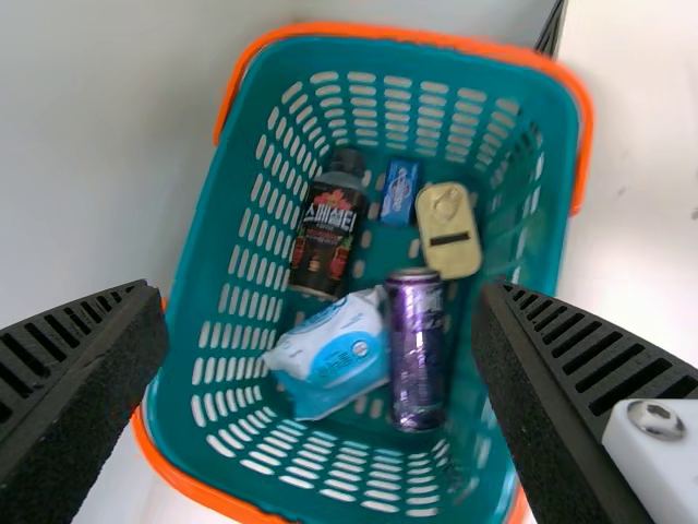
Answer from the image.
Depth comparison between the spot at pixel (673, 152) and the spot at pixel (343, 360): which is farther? The spot at pixel (343, 360).
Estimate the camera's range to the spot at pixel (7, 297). Approx. 0.396 m.
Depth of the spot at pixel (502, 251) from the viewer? Approx. 0.384 m.
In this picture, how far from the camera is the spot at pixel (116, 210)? Approx. 0.401 m.
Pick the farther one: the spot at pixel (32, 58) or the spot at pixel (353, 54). The spot at pixel (32, 58).
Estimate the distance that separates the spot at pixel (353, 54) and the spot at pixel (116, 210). Approx. 0.262 m.
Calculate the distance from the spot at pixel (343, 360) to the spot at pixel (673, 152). Approx. 0.346 m.
